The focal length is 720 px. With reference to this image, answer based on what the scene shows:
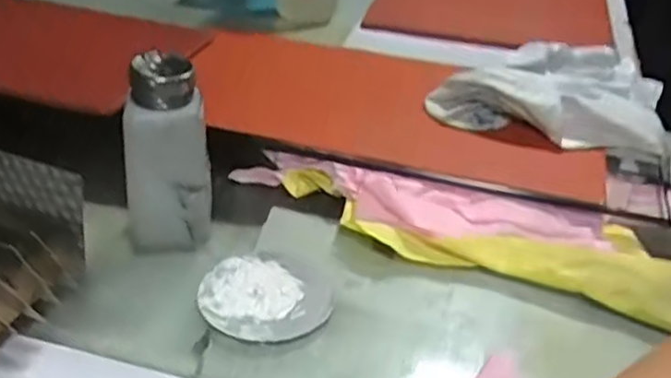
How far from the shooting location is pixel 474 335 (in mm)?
447

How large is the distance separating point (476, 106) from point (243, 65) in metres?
0.296

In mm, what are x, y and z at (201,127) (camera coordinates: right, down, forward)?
(-85, -39, 456)

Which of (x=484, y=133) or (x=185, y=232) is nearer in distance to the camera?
(x=185, y=232)

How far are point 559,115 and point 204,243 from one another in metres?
0.309

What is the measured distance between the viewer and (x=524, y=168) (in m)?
0.635

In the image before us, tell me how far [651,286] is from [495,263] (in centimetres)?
10.8

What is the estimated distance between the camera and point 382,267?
0.505m

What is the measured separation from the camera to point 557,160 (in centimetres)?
61.4

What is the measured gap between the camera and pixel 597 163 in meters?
0.616

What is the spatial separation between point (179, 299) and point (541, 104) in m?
0.333

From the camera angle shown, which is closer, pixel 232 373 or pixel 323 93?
pixel 232 373

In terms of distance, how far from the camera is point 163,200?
474mm

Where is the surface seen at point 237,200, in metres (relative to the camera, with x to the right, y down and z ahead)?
(-0.077, 0.009, 0.566)

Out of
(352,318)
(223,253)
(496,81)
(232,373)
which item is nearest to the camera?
(232,373)

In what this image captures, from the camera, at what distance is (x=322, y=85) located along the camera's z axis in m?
0.763

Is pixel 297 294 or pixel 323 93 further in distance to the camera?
pixel 323 93

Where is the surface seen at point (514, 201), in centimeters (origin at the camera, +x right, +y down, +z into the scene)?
(13.5, 0.9, 54.2)

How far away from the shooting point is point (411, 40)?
81.8cm

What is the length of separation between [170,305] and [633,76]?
0.475m

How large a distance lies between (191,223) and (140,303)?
0.062 meters

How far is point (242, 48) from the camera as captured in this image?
78.6cm

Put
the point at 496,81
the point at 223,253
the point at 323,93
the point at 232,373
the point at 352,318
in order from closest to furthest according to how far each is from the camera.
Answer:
1. the point at 232,373
2. the point at 352,318
3. the point at 223,253
4. the point at 496,81
5. the point at 323,93
